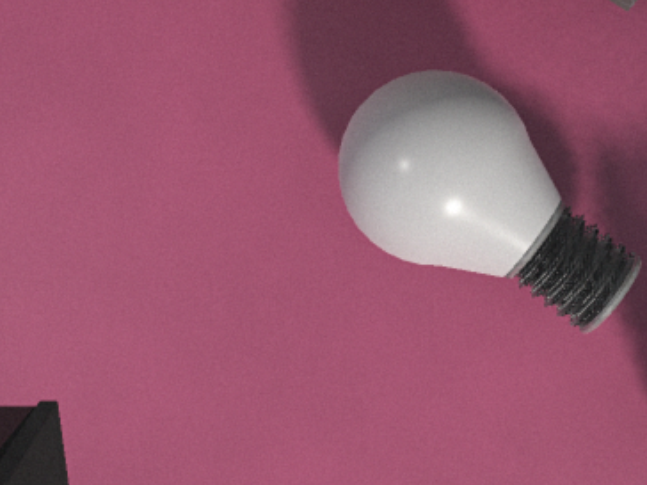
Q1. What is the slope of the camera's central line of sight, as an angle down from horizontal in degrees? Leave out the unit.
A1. 85

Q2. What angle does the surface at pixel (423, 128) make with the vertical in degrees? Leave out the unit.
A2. 73

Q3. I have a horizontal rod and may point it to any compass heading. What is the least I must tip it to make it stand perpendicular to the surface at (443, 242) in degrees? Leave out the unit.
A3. 36

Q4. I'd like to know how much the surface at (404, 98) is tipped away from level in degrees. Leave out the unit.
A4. 43

